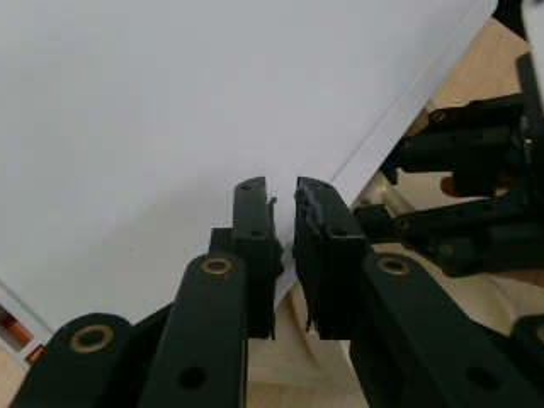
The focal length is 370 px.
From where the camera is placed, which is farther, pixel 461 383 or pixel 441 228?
pixel 441 228

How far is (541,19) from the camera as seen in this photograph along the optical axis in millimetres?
124

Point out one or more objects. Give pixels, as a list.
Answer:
- lid [140, 128]

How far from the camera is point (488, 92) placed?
0.417 m

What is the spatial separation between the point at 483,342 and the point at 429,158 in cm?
14.9

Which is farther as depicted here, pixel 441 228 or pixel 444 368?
pixel 441 228

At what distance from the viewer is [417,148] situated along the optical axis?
18.9 cm

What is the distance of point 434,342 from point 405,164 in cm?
15.4

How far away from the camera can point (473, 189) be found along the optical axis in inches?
7.92

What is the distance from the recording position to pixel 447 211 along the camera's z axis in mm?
175

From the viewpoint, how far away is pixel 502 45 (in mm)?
455

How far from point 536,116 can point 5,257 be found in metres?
0.181

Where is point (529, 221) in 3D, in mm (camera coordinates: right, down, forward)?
(105, 7, 158)

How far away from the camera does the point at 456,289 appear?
29.7 cm

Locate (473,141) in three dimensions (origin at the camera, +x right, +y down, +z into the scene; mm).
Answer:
(92, -28, 175)

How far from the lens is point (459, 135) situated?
181 mm
